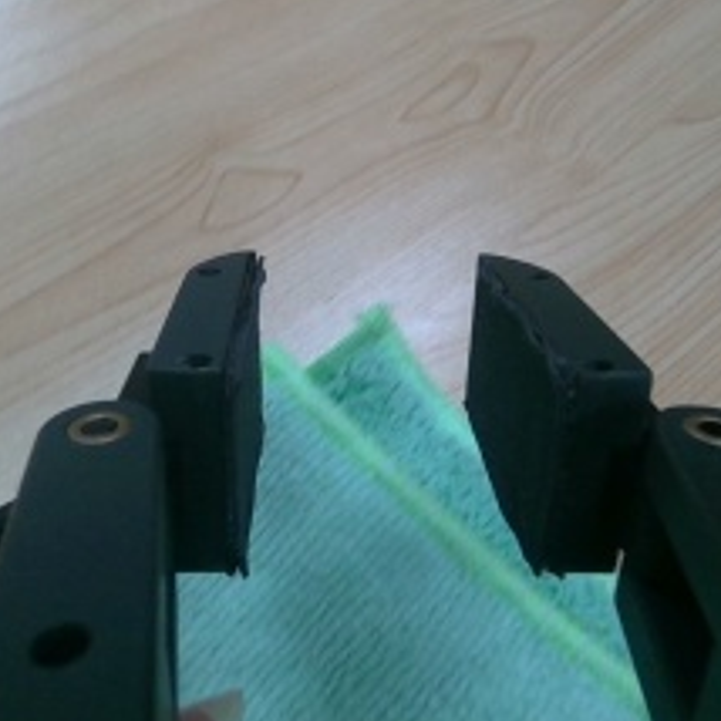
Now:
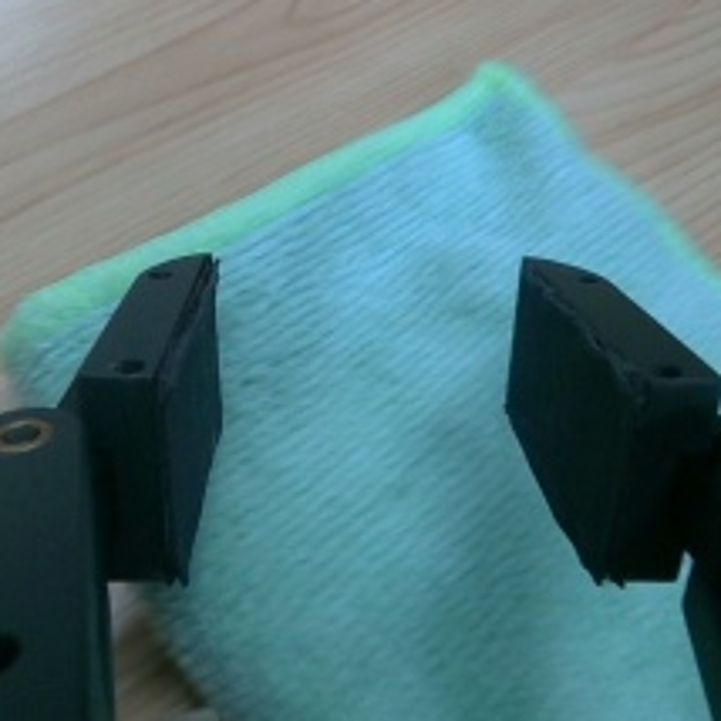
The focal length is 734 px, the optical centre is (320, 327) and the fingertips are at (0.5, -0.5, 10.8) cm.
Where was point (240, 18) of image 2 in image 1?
[156, 229]
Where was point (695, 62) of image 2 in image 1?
[582, 246]
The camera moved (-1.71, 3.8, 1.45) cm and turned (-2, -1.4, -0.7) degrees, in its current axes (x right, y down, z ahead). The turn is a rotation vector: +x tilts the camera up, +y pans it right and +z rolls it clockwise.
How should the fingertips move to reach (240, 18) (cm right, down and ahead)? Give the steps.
Match in image 1: (156, 229)
Lens distortion: small
Without the rotation = (156, 229) rotated by (2, 1.4, 0.7) degrees = (175, 201)
Disparity in y = 201 - 18 = 183 px
Pixels from centre = 201 - 327 = -126 px
Depth = (focal length × move down - pixels from centre × move ahead) / disparity = (734 × 3.8 - (-126) × 1.45) / 183 = (2789.2 - (-182.7)) / 183 = 2971.9 / 183 = 16.2 cm
Right of the camera = (x - centre x) × depth / focal length = (240 - 320) × 16.2 / 734 = -1.8 cm
Down from the camera = (y - centre y) × depth / focal length = (18 - 327) × 16.2 / 734 = -6.8 cm
From the fingertips = (right, down, depth) - fingertips = (-1.8, -6.8, 16.2) - (0.5, -0.5, 10.8) = (-2.3, -6.3, 5.4) cm
Between the fingers? no
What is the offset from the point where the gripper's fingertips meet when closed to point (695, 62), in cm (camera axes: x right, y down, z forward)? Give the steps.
Match in image 1: (582, 246)
Lens distortion: small
Without the rotation = (582, 246) rotated by (2, 1.4, 0.7) degrees = (605, 222)
Disparity in y = 222 - 62 = 160 px
Pixels from centre = 222 - 327 = -105 px
Depth = (focal length × move down - pixels from centre × move ahead) / disparity = (734 × 3.8 - (-105) × 1.45) / 160 = (2789.2 - (-152.25)) / 160 = 2941.45 / 160 = 18.4 cm
Right of the camera = (x - centre x) × depth / focal length = (695 - 320) × 18.4 / 734 = 9.4 cm
Down from the camera = (y - centre y) × depth / focal length = (62 - 327) × 18.4 / 734 = -6.6 cm
From the fingertips = (right, down, depth) - fingertips = (9.4, -6.6, 18.4) - (0.5, -0.5, 10.8) = (8.9, -6.1, 7.6) cm
Between the fingers? no
